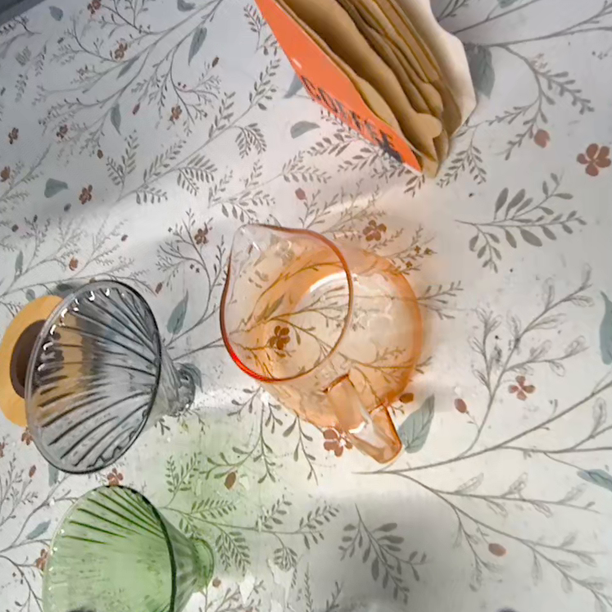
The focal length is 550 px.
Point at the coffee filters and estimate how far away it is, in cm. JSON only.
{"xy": [362, 34], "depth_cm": 29.8}
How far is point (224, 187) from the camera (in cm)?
42.2
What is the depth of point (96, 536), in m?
0.330
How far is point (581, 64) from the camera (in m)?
0.317
